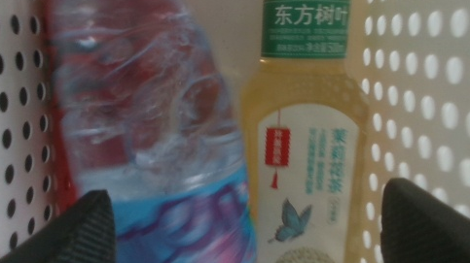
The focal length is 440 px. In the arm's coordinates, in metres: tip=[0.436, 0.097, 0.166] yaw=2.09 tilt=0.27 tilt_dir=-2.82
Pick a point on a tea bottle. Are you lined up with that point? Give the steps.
Tea bottle: pixel (305, 134)
Spot straight below the gripper: (240, 164)
Offset right in the image ≈ 0.028 m
Offset up in the image ≈ 0.012 m
Image right, in the arm's axes = (cos(yaw), sin(yaw)) = (cos(2.09), sin(2.09)) = (-0.496, 0.868)
Image up, in the arm's axes = (-sin(yaw), cos(yaw)) = (-0.868, -0.496)
Move = offset right × image right + offset up × image up = 0.028 × (-0.496, 0.868) + 0.012 × (-0.868, -0.496) = (-0.024, 0.018) m
New position = tip + move = (0.436, 0.097) + (-0.024, 0.018) = (0.412, 0.115) m
Distance to move = √((-0.024)² + 0.018²) = 0.030 m
Lined up (within 0.02 m)? 0.030 ≥ 0.02, so no
